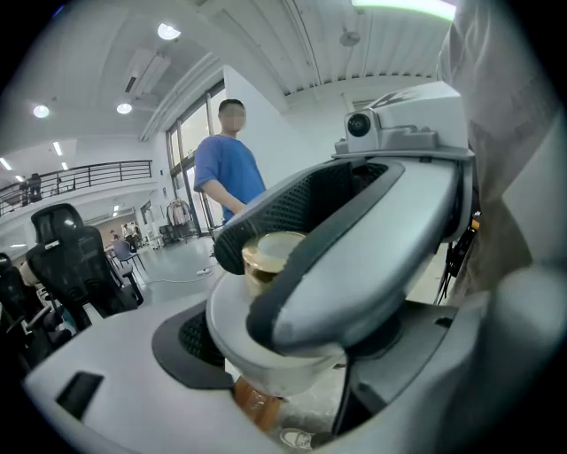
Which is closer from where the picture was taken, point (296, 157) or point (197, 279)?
point (197, 279)

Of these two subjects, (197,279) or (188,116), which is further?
(188,116)

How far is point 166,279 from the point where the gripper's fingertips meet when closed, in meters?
2.541

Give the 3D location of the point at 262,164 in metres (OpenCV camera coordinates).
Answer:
(-0.392, -1.161, 2.400)

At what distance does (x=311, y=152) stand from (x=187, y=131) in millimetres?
4094

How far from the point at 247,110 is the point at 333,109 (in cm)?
165.9

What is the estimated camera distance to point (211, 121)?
9.214 feet

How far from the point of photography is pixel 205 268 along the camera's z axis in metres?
1.906

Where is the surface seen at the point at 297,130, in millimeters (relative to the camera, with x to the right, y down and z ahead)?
(238, -1619, 2002)

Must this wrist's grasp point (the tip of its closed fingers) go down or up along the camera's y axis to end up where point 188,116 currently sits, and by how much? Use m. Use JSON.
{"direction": "up", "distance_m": 3.521}

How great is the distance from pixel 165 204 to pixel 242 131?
12.425 ft

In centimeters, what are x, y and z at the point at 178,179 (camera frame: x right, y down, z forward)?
(-357.3, -156.5, 374.9)

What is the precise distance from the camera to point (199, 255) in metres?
2.454

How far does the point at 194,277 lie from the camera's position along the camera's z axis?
1674 millimetres

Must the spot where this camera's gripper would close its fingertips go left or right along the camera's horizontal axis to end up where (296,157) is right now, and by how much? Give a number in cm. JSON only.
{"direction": "right", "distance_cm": 21.6}

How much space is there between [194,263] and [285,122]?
3008 millimetres

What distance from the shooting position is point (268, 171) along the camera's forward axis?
240.0 cm

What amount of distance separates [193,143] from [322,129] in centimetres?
369.1

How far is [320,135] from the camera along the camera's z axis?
74.94 inches

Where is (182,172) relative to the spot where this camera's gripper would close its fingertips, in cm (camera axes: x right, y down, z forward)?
(-325.9, -177.0, 346.4)

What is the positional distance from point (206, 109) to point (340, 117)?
137.91 inches

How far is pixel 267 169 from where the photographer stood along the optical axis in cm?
239.6

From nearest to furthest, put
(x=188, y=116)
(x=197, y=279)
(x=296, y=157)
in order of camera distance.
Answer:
1. (x=197, y=279)
2. (x=296, y=157)
3. (x=188, y=116)

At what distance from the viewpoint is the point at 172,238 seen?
12.900ft

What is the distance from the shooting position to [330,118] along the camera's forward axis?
1762 mm

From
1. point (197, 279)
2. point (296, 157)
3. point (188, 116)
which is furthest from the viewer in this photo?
point (188, 116)
